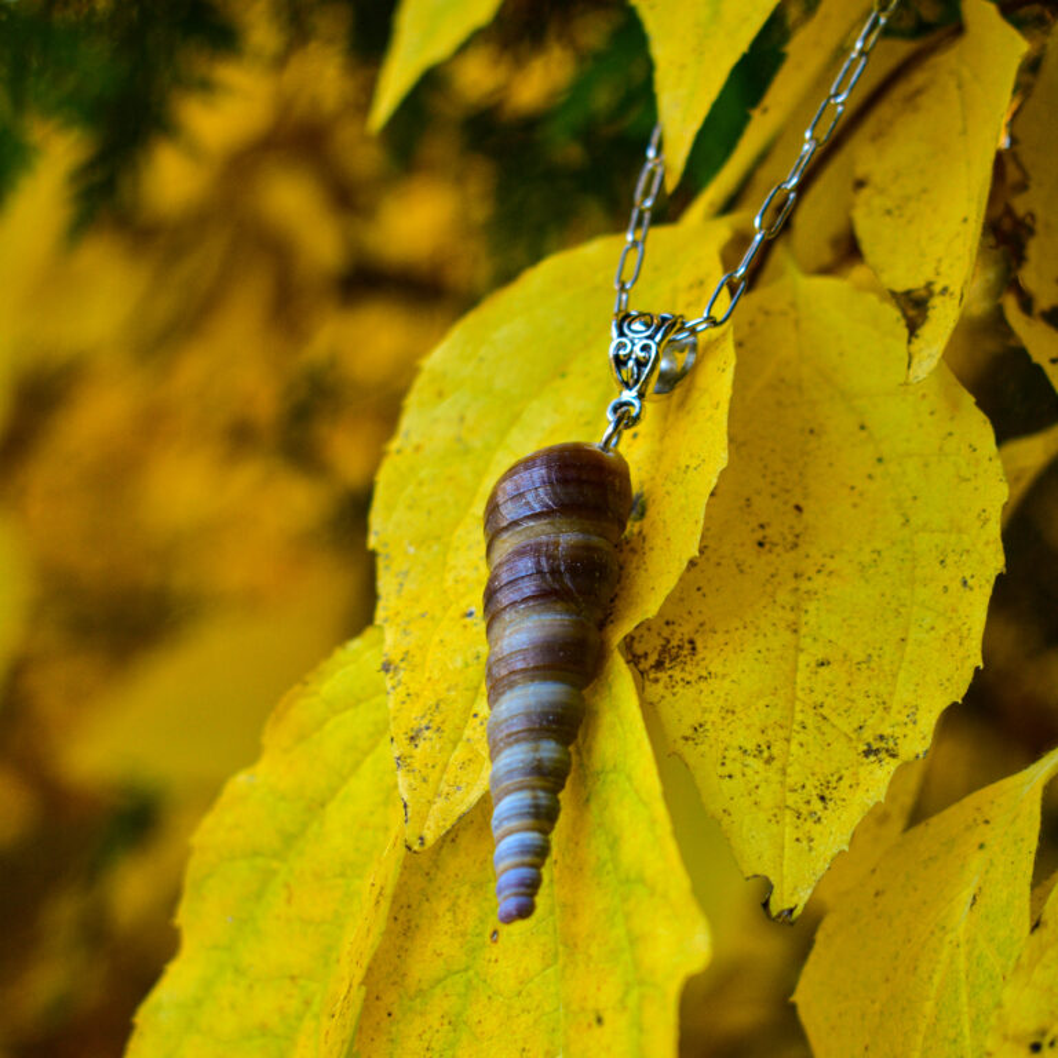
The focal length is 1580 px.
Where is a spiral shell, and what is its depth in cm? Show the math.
Position in the image: (543, 638)
Endpoints: (510, 919), (572, 444)
Span in the image = √((572 - 510)² + (919 - 444)²) = 479 px
Real span ≈ 4.0 cm
Depth = focal length · real span / span in the image = 1580 · 4.0 / 479 = 13.2 cm
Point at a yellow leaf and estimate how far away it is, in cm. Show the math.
Position in the image: (824, 579)
Endpoints: (769, 904), (874, 298)
Span in the image = √((874 - 769)² + (904 - 298)²) = 615 px
Real span ≈ 5.1 cm
Depth = focal length · real span / span in the image = 1580 · 5.1 / 615 = 13.1 cm
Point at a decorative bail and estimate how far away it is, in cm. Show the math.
Position in the image: (645, 364)
Endpoints: (606, 449), (668, 313)
Span in the image = √((668 - 606)² + (449 - 313)²) = 149 px
Real span ≈ 1.4 cm
Depth = focal length · real span / span in the image = 1580 · 1.4 / 149 = 14.8 cm
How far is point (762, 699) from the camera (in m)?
0.128
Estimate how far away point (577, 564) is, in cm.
13.3
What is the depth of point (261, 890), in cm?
15.3
